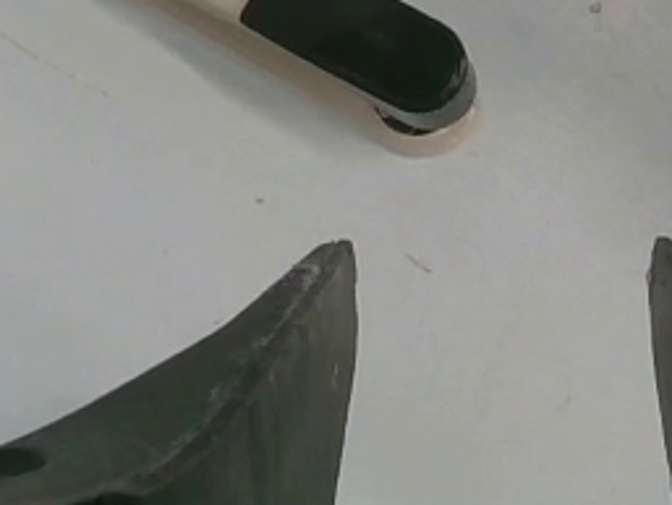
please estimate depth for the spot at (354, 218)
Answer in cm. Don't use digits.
thirty-four centimetres
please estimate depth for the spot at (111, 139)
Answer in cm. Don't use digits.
thirty-four centimetres
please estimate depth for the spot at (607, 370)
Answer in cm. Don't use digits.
thirty-three centimetres
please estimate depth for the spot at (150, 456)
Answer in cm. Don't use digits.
nine centimetres
